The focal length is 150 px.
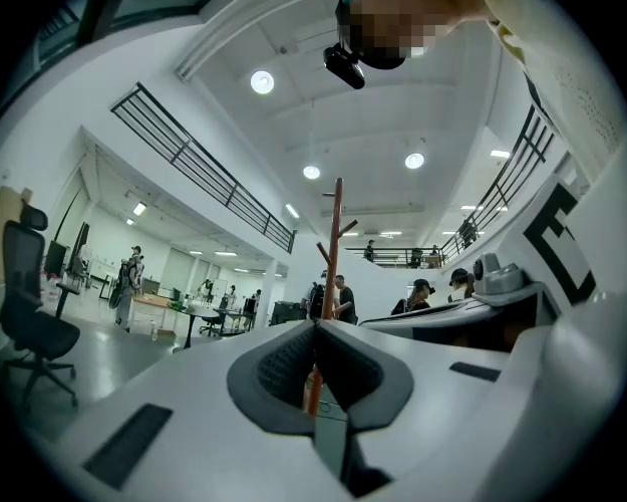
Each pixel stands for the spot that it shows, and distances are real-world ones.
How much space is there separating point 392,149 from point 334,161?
1.77 m

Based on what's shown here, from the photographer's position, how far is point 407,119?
8.942ft

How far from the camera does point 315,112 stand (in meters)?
3.08

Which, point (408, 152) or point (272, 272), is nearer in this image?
point (408, 152)

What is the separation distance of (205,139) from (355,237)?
656.5 centimetres

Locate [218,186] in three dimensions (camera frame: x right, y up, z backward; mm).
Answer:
(-2300, 1550, -3141)

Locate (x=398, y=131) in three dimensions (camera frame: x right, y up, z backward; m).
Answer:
(2.251, 3.167, -3.043)

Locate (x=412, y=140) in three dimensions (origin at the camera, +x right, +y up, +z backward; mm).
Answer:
(2723, 3037, -3136)

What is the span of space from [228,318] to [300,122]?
5900mm

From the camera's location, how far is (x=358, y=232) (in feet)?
22.59

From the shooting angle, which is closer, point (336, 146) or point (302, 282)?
point (336, 146)

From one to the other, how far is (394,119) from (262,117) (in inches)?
140.35

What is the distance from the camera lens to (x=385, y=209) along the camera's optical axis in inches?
216.09

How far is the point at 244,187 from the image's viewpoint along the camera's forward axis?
3896 mm

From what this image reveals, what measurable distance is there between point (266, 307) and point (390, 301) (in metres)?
3.98

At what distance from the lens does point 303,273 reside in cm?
556.1

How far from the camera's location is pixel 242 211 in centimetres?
373.8

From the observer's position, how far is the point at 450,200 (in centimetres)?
423.1

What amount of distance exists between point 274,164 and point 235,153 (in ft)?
4.82

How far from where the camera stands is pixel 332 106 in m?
2.88

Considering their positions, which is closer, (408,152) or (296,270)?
(408,152)
